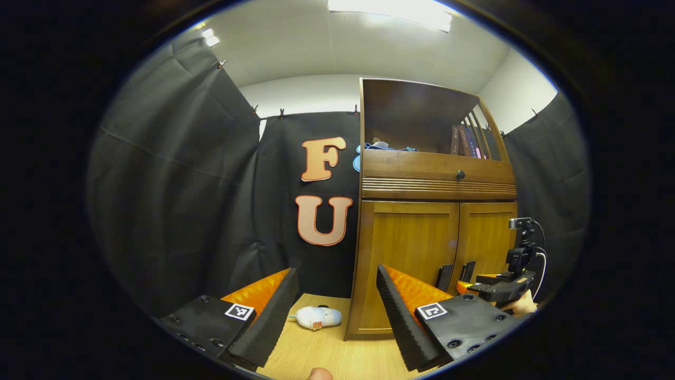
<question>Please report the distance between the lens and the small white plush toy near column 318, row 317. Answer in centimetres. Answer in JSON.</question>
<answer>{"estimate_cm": 48.5}</answer>
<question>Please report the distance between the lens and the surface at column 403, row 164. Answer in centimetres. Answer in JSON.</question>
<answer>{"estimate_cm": 41.7}</answer>
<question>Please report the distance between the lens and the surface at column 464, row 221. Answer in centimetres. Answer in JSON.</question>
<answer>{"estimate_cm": 36.0}</answer>
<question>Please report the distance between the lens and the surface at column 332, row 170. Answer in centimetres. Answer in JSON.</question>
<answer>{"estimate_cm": 97.3}</answer>
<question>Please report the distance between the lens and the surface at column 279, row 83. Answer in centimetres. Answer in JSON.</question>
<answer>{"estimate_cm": 191.6}</answer>
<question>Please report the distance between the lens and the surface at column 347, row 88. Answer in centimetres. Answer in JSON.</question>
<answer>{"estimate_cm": 176.7}</answer>
